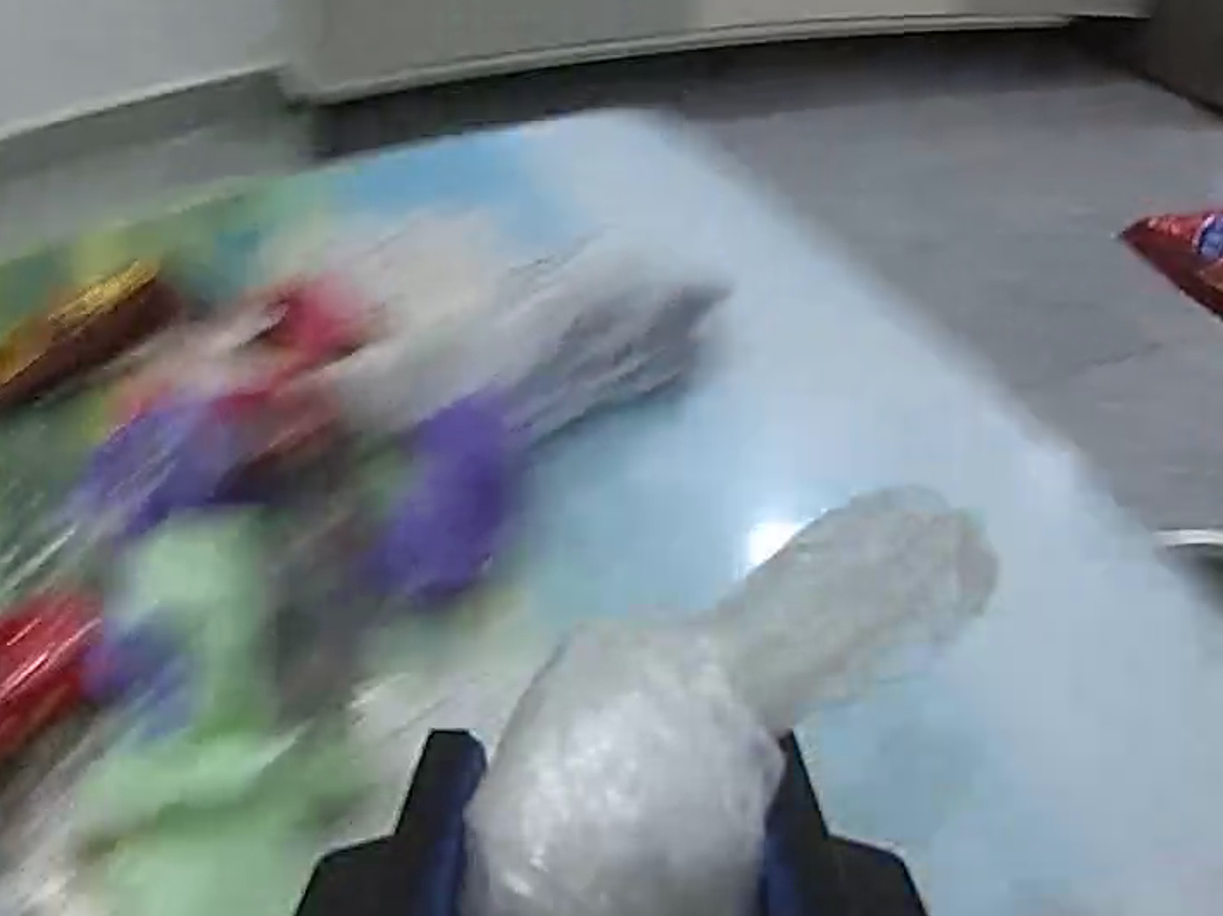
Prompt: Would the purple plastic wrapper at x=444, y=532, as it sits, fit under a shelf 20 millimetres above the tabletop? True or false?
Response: False.

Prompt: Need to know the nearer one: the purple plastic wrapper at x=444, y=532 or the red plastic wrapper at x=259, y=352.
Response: The purple plastic wrapper.

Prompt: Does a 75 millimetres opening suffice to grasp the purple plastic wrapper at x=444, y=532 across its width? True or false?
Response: True.

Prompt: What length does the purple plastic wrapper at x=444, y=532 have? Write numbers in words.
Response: Sixty-five millimetres.

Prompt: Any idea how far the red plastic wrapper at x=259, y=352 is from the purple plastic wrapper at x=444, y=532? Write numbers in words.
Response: One hundred one millimetres.

